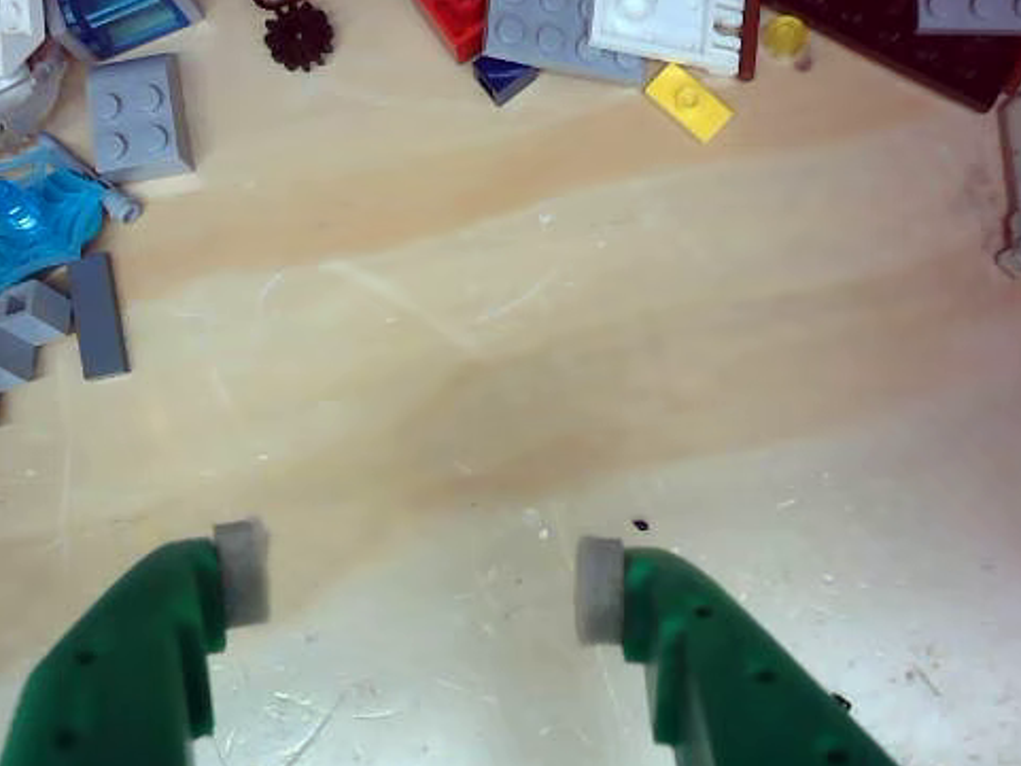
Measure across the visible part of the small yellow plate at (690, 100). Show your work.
Real size ~ 1.7 cm
Edge pixels: (656, 75), (722, 129)
Size in pixels = sqrt((722 - 656)**2 + (129 - 75)**2) = 85 px
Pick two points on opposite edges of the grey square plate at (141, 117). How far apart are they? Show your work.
Real size ~ 2.3 cm
Edge pixels: (128, 60), (145, 178)
Size in pixels = sqrt((145 - 128)**2 + (178 - 60)**2) = 119 px
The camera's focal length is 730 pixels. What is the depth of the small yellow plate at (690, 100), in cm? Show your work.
Distance = focal length * real size / size in pixels = 730 * 1.7 / 85 = 14.6 cm
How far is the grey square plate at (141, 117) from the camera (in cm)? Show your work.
Distance = focal length * real size / size in pixels = 730 * 2.3 / 119 = 14.1 cm
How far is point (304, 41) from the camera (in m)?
0.15
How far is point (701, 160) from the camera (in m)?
0.15
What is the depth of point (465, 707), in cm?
13.8
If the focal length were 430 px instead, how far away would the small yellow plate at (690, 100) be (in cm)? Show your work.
Distance = focal length * real size / size in pixels = 430 * 1.7 / 85 = 8.6 cm
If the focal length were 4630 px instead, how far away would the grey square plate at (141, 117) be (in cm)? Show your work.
Distance = focal length * real size / size in pixels = 4630 * 2.3 / 119 = 89.5 cm
